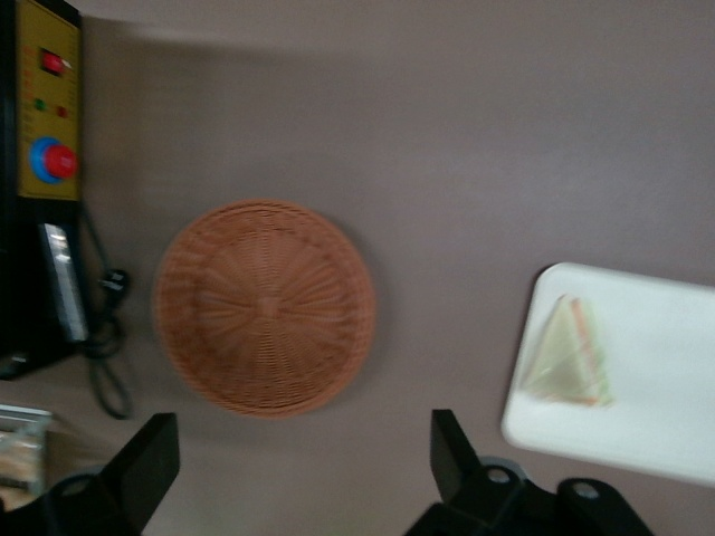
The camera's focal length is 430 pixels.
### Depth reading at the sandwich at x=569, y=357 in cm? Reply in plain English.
The depth of the sandwich at x=569, y=357 is 59.8 cm.

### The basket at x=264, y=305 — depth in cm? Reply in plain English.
The basket at x=264, y=305 lies at roughly 61.2 cm from the camera.

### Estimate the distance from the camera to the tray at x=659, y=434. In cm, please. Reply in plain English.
In camera coordinates, the tray at x=659, y=434 has a depth of 60.2 cm.

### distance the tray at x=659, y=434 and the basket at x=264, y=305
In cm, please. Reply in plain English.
Taking depth into account, the tray at x=659, y=434 and the basket at x=264, y=305 are 58.3 cm apart.

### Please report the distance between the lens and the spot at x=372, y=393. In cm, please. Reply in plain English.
In this image, the depth of the spot at x=372, y=393 is roughly 63.0 cm.

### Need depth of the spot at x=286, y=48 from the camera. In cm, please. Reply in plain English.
The distance between the lens and the spot at x=286, y=48 is 58.2 cm.

